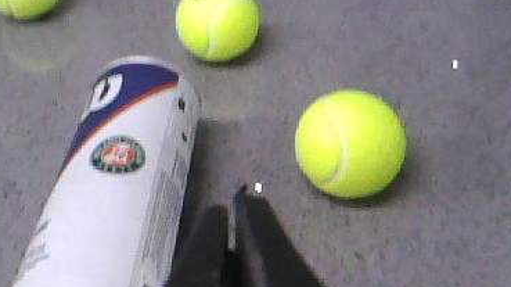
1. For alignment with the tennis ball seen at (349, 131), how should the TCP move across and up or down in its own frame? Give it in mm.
right by 67, down by 102
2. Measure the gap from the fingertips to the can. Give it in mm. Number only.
215
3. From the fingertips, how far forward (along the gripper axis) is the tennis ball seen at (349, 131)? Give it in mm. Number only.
257
